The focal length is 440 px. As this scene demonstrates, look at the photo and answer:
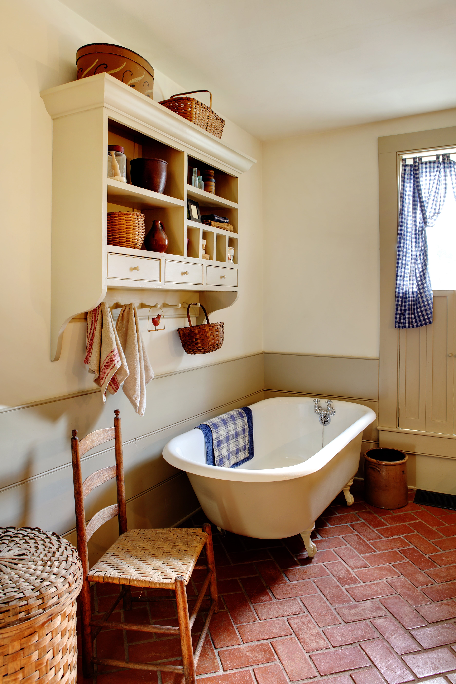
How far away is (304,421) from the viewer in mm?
3406

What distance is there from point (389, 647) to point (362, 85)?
9.88 feet

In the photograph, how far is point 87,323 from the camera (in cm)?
202

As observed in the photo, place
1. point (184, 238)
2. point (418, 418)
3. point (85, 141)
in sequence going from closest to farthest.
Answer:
point (85, 141) < point (184, 238) < point (418, 418)

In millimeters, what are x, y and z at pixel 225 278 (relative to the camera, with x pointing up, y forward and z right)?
(389, 2664, -13)

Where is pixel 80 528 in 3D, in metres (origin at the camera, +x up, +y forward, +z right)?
(-0.72, 1.68, -0.57)

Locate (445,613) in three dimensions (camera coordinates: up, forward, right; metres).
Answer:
(-1.25, 2.01, 1.00)

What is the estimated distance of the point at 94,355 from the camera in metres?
1.92

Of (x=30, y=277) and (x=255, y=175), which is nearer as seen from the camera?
(x=30, y=277)

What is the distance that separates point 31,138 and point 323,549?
8.43ft

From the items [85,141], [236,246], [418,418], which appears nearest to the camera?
[85,141]

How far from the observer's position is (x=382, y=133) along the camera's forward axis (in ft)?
10.9

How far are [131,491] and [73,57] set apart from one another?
7.02 feet

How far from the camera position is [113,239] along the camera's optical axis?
6.19ft

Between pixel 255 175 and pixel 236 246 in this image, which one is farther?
pixel 255 175

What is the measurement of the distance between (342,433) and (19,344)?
180cm

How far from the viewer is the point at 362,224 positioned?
3.41 m

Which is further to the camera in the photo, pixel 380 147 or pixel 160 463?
pixel 380 147

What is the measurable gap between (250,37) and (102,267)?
1.44 metres

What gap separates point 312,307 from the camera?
3.65 m

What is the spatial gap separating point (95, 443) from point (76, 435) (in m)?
0.14

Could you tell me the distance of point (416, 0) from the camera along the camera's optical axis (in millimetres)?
1907

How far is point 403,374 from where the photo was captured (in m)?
3.33
